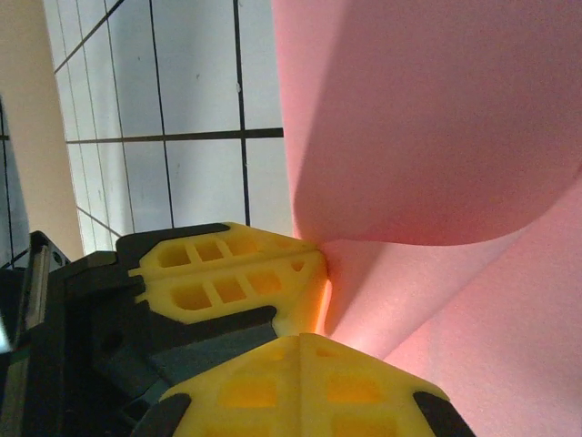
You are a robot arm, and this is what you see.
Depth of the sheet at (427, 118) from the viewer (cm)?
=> 9.7 cm
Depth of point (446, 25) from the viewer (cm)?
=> 8.9 cm
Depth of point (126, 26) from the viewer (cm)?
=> 26.3 cm
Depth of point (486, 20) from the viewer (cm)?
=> 8.2 cm
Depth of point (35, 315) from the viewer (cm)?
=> 11.0 cm
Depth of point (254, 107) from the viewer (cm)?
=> 15.7 cm
